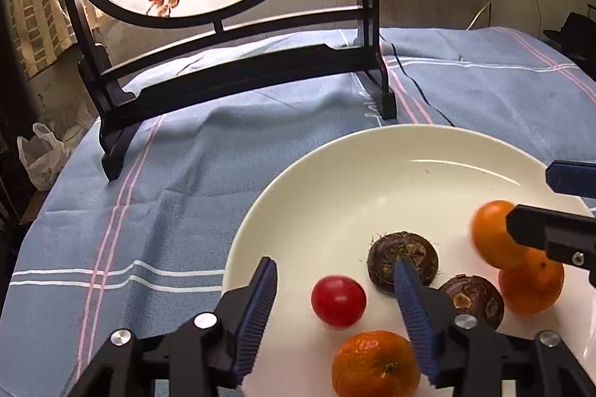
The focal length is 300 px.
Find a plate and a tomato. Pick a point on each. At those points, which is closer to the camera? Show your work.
Plate: at (339, 174), depth ≈ 22.3 cm
Tomato: at (338, 301), depth ≈ 14.1 cm
Depths: 14.1 < 22.3
Closer to the camera: tomato
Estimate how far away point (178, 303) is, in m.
0.18
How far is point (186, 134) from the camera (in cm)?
31.3
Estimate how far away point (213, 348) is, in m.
0.07
